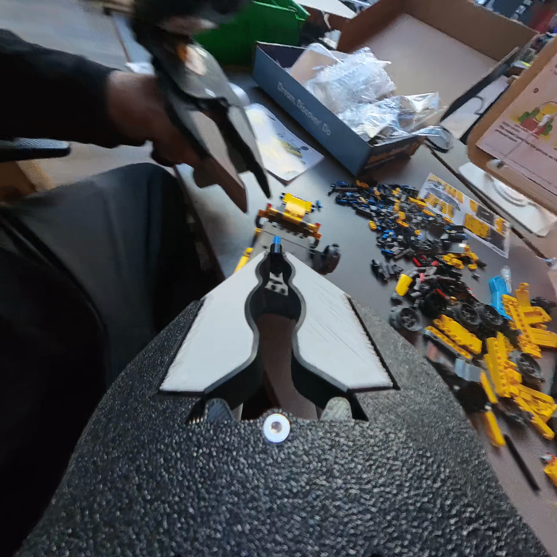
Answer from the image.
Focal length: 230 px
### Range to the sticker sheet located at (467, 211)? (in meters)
About 0.469 m.

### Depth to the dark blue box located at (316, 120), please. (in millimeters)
About 421 mm.

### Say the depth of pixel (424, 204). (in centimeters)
About 43.1 cm.

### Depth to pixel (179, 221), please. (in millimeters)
About 427 mm.

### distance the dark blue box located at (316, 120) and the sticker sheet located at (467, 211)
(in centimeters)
About 34.7 cm.

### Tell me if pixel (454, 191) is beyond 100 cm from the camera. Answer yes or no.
No.

